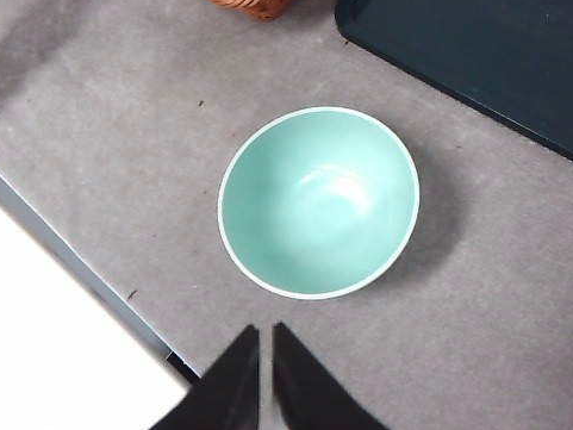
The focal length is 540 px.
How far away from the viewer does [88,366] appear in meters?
0.377

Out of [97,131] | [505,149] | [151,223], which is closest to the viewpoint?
[505,149]

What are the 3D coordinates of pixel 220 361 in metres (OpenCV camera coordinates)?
(-0.012, 0.028, 0.101)

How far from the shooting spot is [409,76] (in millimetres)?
387

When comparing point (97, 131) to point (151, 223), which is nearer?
point (151, 223)

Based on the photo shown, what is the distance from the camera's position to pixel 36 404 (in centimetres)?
37.7

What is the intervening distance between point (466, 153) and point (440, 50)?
7.9 centimetres

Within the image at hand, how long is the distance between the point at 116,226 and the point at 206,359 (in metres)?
0.127

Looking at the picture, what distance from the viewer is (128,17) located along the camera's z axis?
1.553 ft

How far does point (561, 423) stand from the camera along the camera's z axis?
299 millimetres

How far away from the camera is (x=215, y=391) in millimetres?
90

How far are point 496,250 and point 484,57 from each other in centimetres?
13.5

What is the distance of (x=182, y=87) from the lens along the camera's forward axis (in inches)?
17.10

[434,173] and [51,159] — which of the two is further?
[51,159]

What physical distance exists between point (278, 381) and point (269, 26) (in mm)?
376

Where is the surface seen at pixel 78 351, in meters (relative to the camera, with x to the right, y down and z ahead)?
(-0.150, 0.099, 0.383)

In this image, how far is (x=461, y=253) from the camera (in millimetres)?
341

